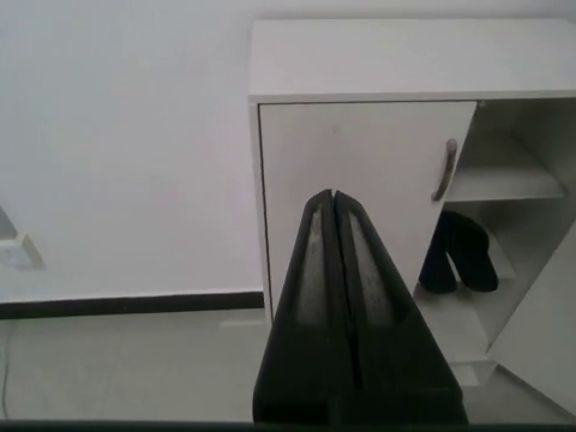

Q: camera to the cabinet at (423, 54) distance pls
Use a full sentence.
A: The distance from the camera to the cabinet at (423, 54) comes out to 0.545 meters.
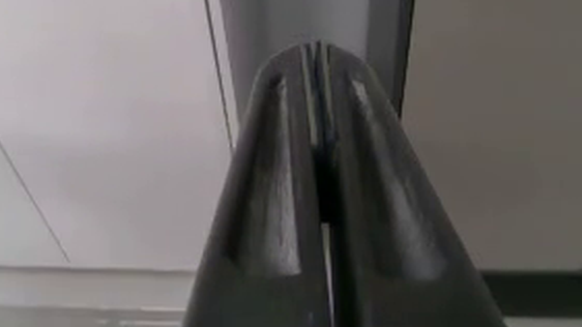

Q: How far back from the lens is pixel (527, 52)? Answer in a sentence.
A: The estimated depth of pixel (527, 52) from the camera is 0.661 meters.
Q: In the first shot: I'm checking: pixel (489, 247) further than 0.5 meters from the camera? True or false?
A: True
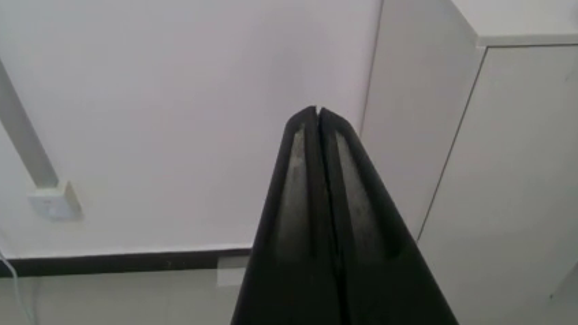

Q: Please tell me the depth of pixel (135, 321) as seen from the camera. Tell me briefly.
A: From the lens, pixel (135, 321) is about 1.083 meters away.
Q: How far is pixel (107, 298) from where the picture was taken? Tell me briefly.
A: Pixel (107, 298) appears at a camera distance of 1.117 meters.
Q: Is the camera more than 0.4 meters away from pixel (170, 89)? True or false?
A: True
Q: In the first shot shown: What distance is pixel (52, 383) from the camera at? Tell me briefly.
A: Pixel (52, 383) is at a depth of 1.083 meters.
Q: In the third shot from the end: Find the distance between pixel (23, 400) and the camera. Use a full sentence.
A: The distance from the camera to pixel (23, 400) comes out to 1.055 meters.
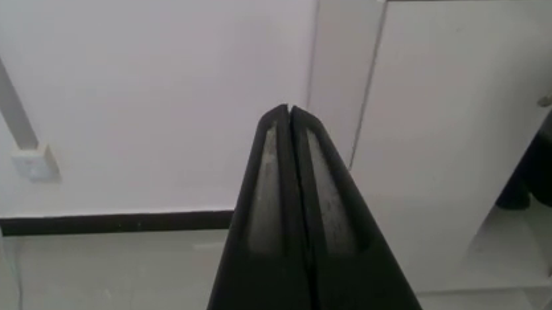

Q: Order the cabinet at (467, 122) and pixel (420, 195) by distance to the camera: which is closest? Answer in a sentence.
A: From the camera's viewpoint, the closer of the cabinet at (467, 122) and pixel (420, 195) is the cabinet at (467, 122).
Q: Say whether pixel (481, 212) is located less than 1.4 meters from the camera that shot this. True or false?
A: True
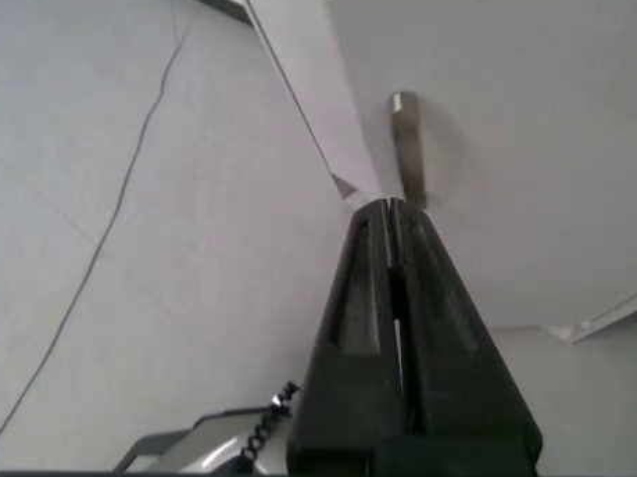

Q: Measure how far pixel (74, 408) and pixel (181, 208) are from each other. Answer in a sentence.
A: Measured in 3D, the distance from pixel (74, 408) to pixel (181, 208) is 0.571 meters.
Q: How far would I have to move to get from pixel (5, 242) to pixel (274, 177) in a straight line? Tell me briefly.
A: The 3D distance between pixel (5, 242) and pixel (274, 177) comes to 0.857 meters.
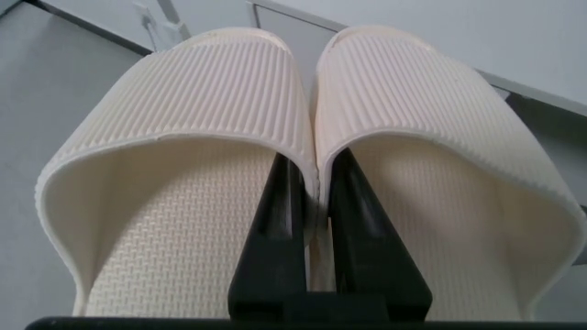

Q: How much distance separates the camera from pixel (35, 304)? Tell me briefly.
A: The depth of pixel (35, 304) is 1.088 meters.
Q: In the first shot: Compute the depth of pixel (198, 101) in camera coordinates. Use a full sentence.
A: The distance from the camera to pixel (198, 101) comes out to 0.785 meters.
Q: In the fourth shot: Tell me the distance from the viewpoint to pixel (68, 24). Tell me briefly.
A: The camera sees pixel (68, 24) at a depth of 0.772 meters.
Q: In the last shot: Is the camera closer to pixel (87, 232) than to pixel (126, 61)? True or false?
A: True
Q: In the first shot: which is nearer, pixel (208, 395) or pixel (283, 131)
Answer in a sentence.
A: Weighing pixel (208, 395) against pixel (283, 131) for camera distance, the nearer is pixel (283, 131).
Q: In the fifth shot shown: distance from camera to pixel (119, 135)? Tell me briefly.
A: Pixel (119, 135) lies at roughly 1.444 meters from the camera.
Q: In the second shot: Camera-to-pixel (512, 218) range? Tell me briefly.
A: Along the camera's viewing axis, pixel (512, 218) is 0.909 meters out.
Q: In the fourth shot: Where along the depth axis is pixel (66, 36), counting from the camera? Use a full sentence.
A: The distance from the camera to pixel (66, 36) comes out to 0.789 meters.
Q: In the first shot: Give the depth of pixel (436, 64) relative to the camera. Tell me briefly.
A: From the lens, pixel (436, 64) is about 0.519 meters away.
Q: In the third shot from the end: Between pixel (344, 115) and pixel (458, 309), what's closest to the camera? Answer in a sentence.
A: Of pixel (344, 115) and pixel (458, 309), the lower depth value goes to pixel (344, 115).
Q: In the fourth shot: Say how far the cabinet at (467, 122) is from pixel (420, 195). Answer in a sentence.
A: The distance separating the cabinet at (467, 122) and pixel (420, 195) is roughly 0.160 meters.
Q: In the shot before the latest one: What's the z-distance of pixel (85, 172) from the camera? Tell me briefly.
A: The camera is separated from pixel (85, 172) by 1.433 meters.
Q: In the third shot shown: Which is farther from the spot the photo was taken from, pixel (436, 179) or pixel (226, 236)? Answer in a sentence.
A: Of pixel (436, 179) and pixel (226, 236), the more remote from the camera is pixel (226, 236).
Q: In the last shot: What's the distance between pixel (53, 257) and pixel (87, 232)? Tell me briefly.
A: Straight-line distance, pixel (53, 257) to pixel (87, 232): 1.317 meters.
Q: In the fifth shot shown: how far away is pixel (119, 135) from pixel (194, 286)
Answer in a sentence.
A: The actual distance between pixel (194, 286) and pixel (119, 135) is close to 0.589 meters.
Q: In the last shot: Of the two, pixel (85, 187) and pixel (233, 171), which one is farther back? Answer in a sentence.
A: Depth comparison of pixel (85, 187) and pixel (233, 171): the farther is pixel (233, 171).
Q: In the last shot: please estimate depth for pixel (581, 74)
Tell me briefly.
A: The distance between the lens and pixel (581, 74) is 0.293 meters.
